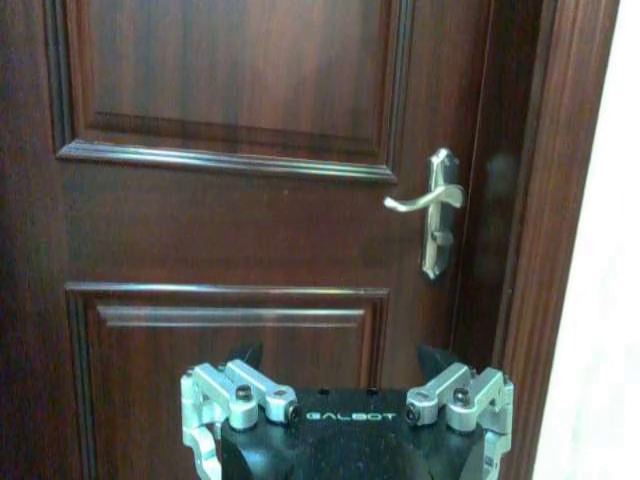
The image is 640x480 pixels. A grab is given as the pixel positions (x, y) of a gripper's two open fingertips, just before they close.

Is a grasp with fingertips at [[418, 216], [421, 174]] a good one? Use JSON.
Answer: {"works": true}

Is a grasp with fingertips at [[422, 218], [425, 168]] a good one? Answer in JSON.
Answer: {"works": true}

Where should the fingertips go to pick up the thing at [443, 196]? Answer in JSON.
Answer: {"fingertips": [[417, 180], [417, 213]]}

